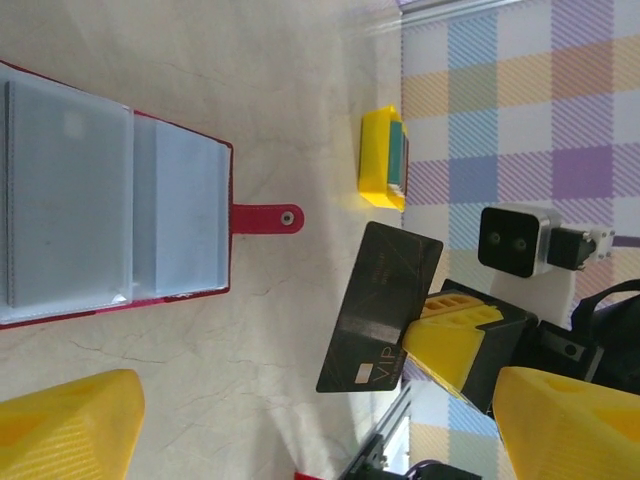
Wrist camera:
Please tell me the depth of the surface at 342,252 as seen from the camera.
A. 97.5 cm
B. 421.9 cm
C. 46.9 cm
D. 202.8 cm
C

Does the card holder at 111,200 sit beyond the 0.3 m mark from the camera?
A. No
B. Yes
A

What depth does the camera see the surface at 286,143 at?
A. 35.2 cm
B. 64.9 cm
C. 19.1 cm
A

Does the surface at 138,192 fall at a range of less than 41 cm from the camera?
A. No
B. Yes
B

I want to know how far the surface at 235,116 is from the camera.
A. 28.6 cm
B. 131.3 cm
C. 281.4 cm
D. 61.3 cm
A

